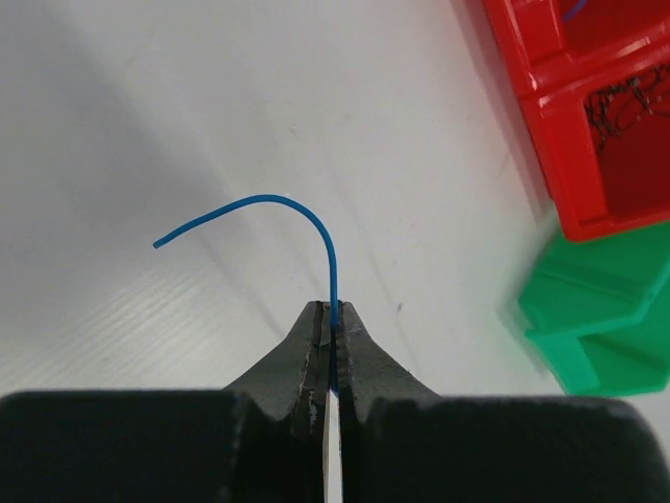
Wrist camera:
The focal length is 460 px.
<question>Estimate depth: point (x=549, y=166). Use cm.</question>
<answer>27.5cm.</answer>
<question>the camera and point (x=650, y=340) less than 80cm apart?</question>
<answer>Yes.</answer>
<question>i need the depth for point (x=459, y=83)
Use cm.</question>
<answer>26.2cm.</answer>
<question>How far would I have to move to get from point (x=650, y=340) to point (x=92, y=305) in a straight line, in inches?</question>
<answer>15.9in.</answer>
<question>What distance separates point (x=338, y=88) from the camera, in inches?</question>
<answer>8.6in.</answer>
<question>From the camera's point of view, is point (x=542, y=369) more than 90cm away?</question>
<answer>No.</answer>
